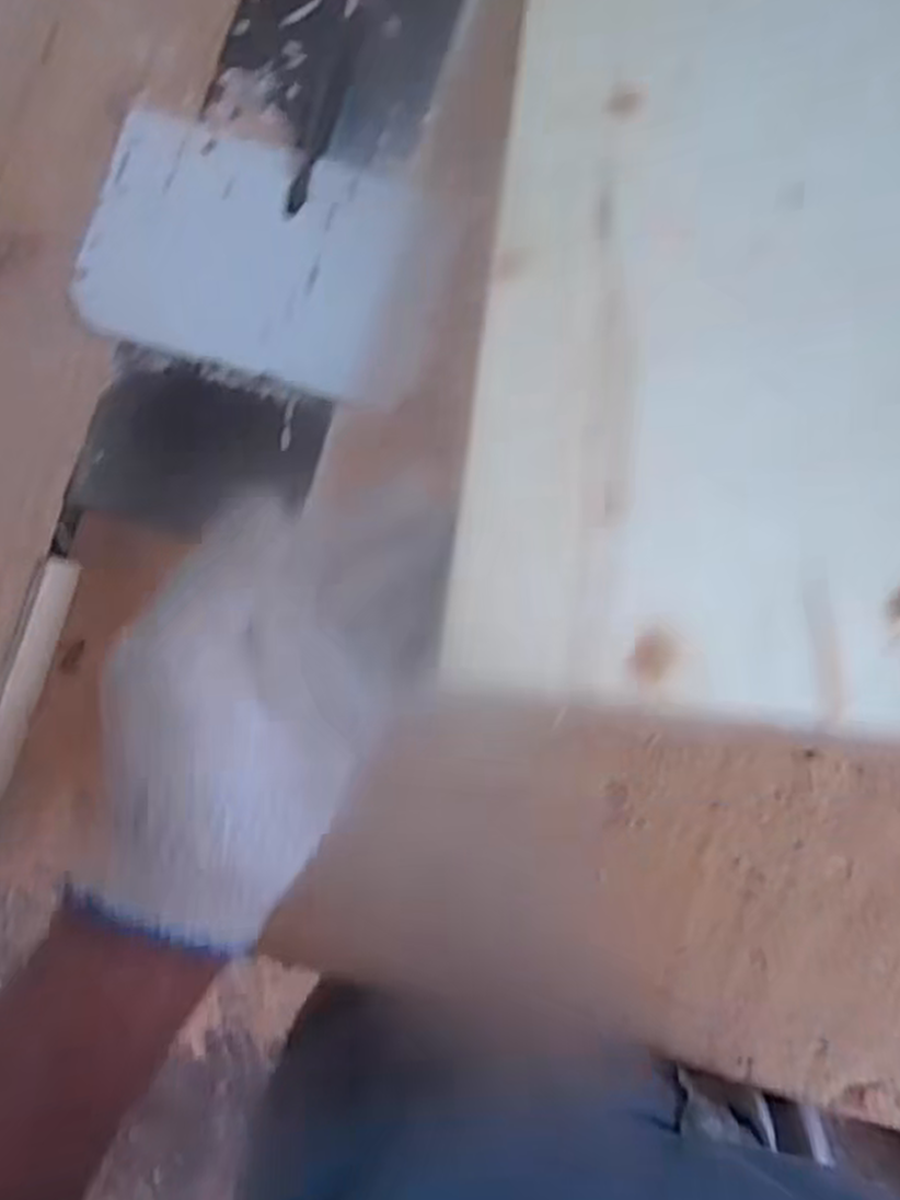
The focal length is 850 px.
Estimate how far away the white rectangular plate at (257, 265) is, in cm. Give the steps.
Edges: (95, 209), (403, 296)
Real size ≈ 22.3 cm
Apparent size = √((403 − 95)² + (296 − 209)²) = 320 px
Distance from the camera = focal length × real size / apparent size = 850 × 22.3 / 320 = 59.2 cm
